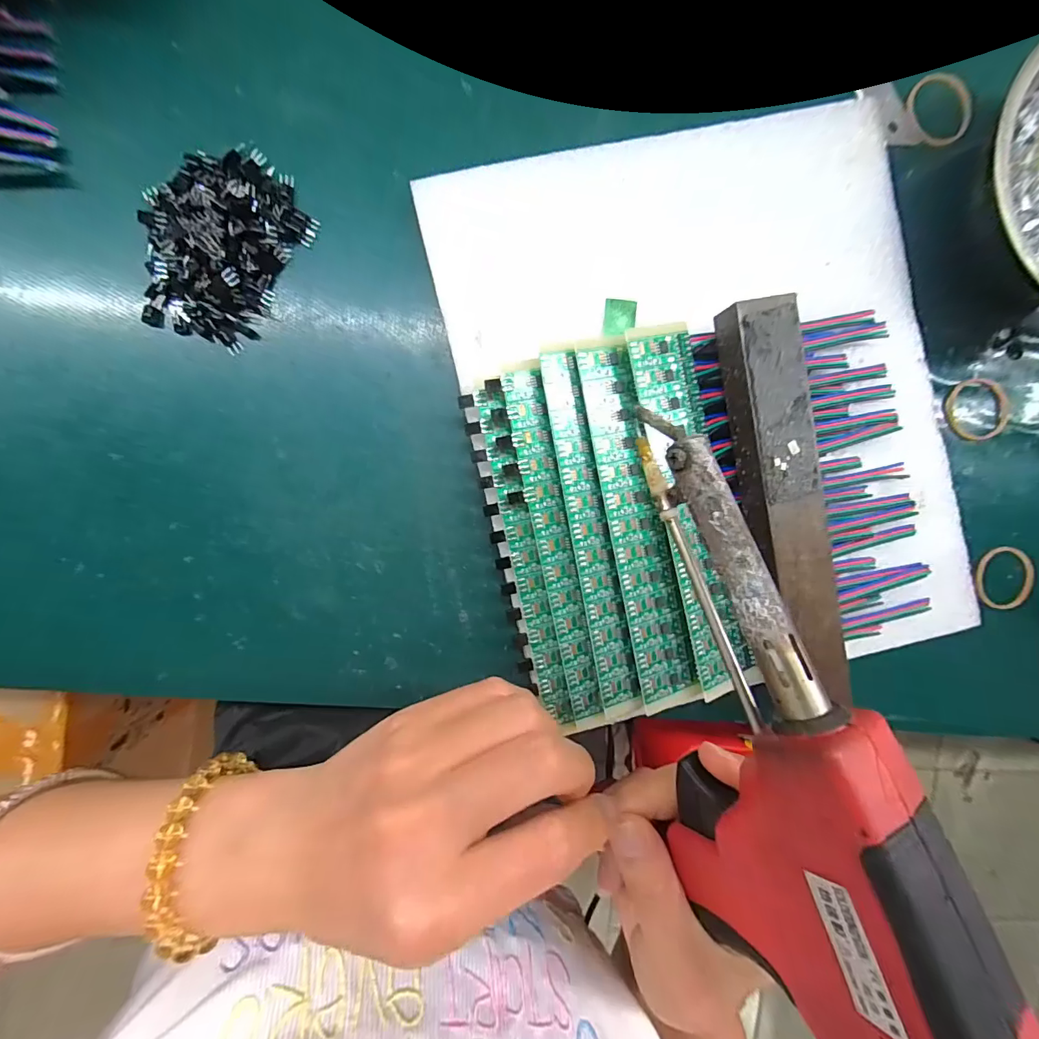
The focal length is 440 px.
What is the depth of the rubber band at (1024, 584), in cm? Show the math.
Edges: (1004, 545), (1004, 611)
True span: about 3.5 cm
Apparent span = 611 - 545 = 66 px
Distance = focal length * true span / apparent span = 440 * 3.5 / 66 = 23.3 cm
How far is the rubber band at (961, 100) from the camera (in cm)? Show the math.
Edges: (938, 72), (938, 148)
True span: about 3.7 cm
Apparent span = 148 - 72 = 76 px
Distance = focal length * true span / apparent span = 440 * 3.7 / 76 = 21.4 cm
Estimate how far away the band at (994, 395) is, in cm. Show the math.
Edges: (942, 410), (1010, 410)
True span: about 3.6 cm
Apparent span = 1010 - 942 = 68 px
Distance = focal length * true span / apparent span = 440 * 3.6 / 68 = 23.3 cm
